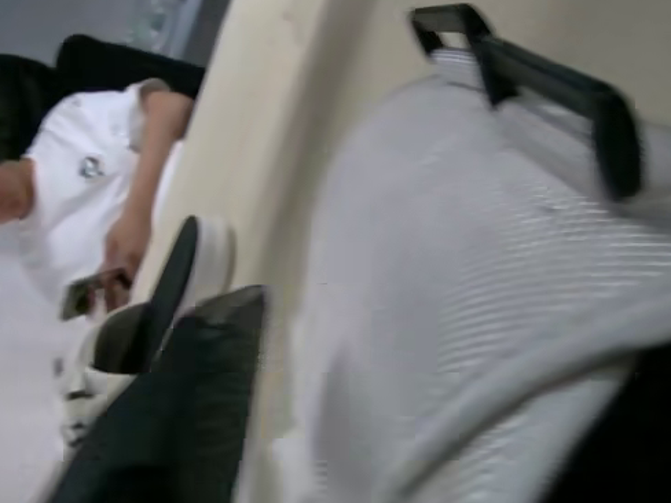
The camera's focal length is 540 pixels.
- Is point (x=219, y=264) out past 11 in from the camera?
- Yes
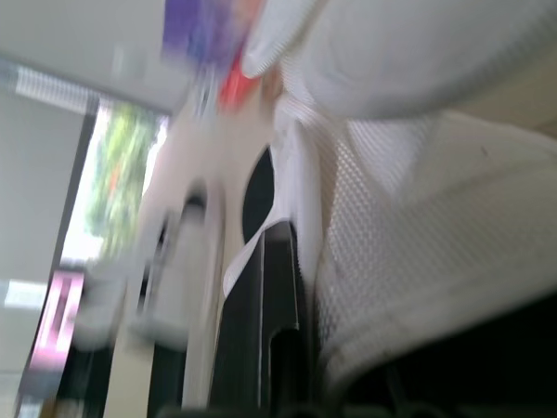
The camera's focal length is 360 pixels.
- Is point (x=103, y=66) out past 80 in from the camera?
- No
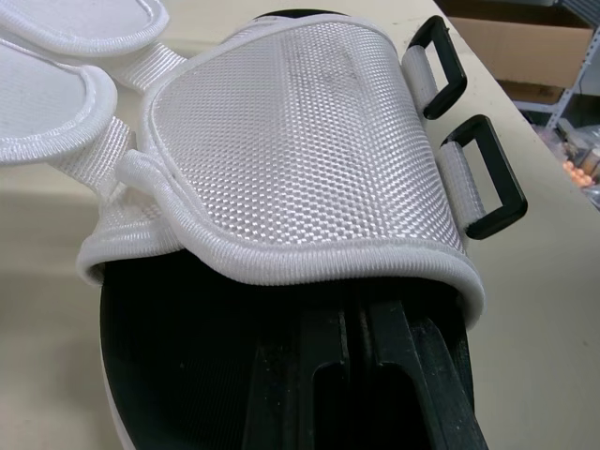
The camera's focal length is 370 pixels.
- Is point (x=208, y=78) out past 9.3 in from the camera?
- No
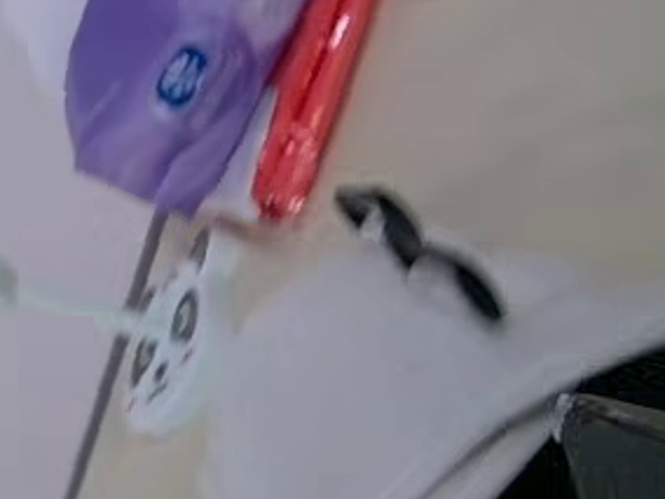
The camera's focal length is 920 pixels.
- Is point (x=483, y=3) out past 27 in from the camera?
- No
